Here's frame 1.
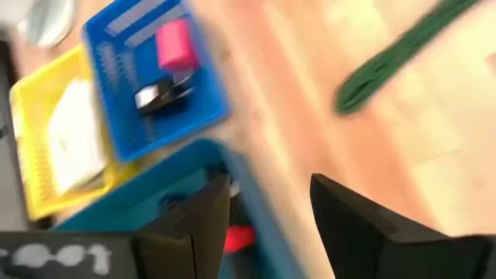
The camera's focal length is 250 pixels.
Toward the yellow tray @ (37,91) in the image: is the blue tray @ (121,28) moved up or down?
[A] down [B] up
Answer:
A
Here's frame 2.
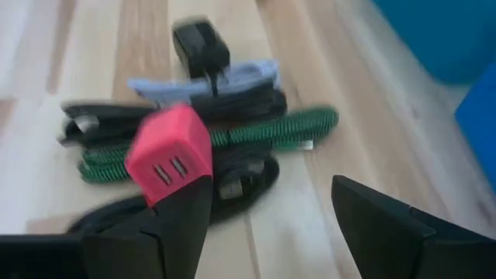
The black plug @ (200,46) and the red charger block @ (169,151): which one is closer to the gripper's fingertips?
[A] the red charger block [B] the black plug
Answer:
A
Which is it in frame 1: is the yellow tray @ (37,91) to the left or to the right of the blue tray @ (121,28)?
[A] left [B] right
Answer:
A
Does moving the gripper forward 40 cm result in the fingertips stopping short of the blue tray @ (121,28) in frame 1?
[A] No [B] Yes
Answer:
A
